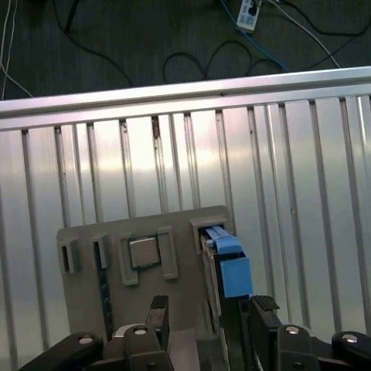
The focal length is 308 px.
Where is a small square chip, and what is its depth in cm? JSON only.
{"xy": [144, 253], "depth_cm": 35.5}
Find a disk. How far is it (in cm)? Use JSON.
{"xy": [226, 266], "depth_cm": 21.6}
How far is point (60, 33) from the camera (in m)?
1.210
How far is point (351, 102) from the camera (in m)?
0.388
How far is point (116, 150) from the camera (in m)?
0.375
